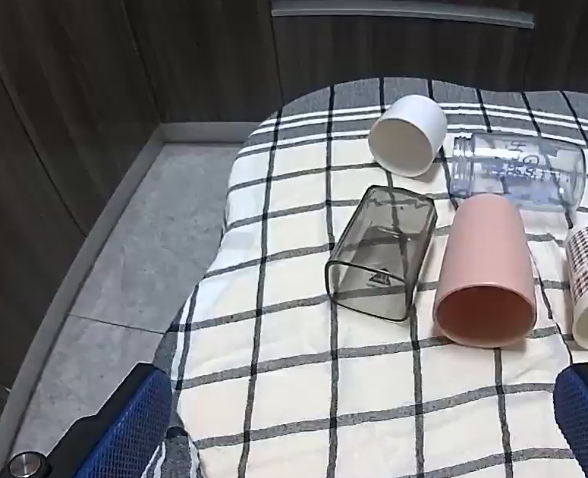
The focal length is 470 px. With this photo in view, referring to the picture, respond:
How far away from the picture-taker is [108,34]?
3.306 feet

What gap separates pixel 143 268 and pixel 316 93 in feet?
2.268

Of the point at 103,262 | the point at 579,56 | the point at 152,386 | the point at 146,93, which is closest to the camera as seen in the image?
the point at 152,386

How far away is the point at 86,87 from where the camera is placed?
97.0cm

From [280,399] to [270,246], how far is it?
0.485 ft

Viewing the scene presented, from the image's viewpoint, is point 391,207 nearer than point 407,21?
Yes

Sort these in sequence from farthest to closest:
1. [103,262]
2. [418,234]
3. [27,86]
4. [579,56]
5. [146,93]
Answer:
[146,93]
[103,262]
[579,56]
[27,86]
[418,234]

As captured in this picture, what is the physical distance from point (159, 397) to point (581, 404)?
3.71 inches

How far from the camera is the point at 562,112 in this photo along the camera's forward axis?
50.6cm

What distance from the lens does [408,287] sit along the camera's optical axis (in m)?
0.345

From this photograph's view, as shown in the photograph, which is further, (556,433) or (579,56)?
(579,56)

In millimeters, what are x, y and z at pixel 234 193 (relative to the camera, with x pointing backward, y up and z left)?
(-478, 47, 62)

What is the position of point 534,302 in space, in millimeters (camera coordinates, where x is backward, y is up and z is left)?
(-280, -43, -159)

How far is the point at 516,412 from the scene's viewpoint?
0.285 meters

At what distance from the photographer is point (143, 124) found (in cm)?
124.0

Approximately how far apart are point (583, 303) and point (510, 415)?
96 millimetres

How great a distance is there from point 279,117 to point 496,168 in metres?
0.281

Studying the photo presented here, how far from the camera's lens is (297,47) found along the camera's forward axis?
105.0 cm

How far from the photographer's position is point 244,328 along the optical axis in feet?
1.202

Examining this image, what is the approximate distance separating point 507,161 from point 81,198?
3.107 ft

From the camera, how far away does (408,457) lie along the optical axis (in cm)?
27.9

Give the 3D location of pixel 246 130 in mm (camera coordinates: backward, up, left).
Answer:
(-1286, 302, 139)

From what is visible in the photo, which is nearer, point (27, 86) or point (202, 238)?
point (27, 86)
